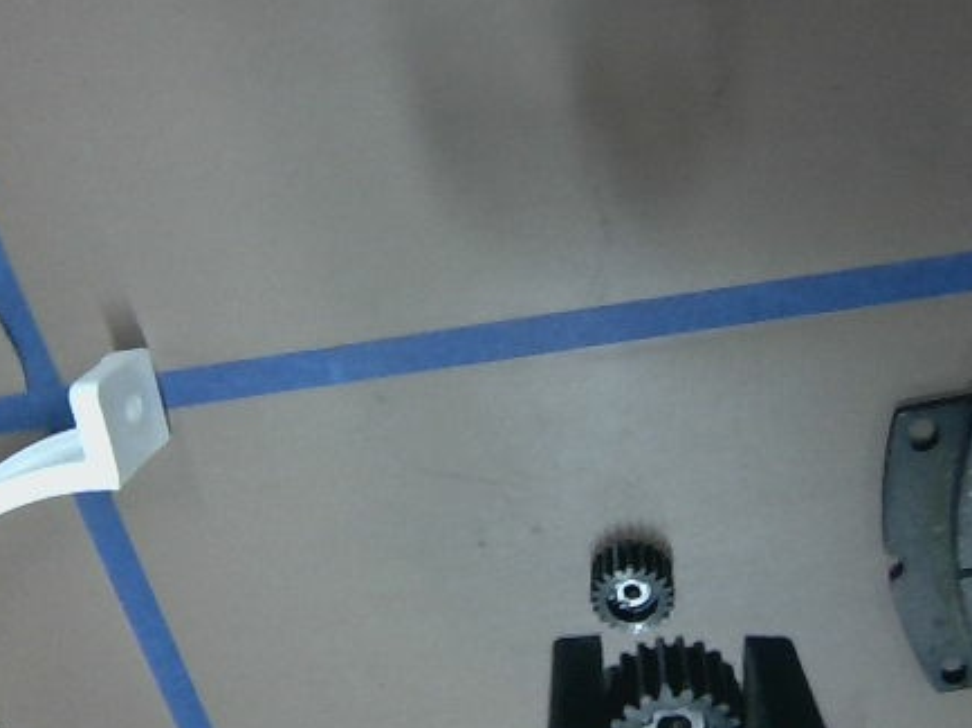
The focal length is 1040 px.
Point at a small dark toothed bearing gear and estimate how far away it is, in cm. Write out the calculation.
Pixel: (634, 587)
Edges: (631, 540), (631, 630)
Apparent size = 630 − 540 = 90 px
Physical size ≈ 2.3 cm
Depth = focal length × physical size / apparent size = 1040 × 2.3 / 90 = 26.6 cm
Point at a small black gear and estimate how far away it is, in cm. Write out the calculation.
Pixel: (679, 706)
Edges: (611, 716), (741, 716)
Apparent size = 741 − 611 = 130 px
Physical size ≈ 1.7 cm
Depth = focal length × physical size / apparent size = 1040 × 1.7 / 130 = 13.6 cm
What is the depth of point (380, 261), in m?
0.24
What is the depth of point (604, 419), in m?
0.25
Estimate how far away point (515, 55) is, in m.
0.22
